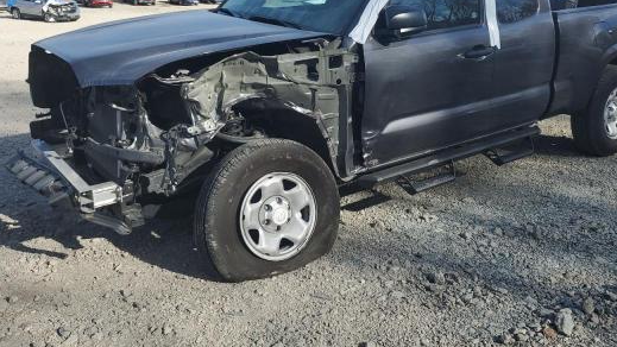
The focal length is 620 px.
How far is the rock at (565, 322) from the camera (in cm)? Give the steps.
Opposite edges: (565, 308), (565, 336)
Real span ≈ 14.2 cm
Span in the image = 336 − 308 = 28 px
Distance from the camera = focal length × real span ÷ span in the image = 620 × 14.2 ÷ 28 = 314.4 cm
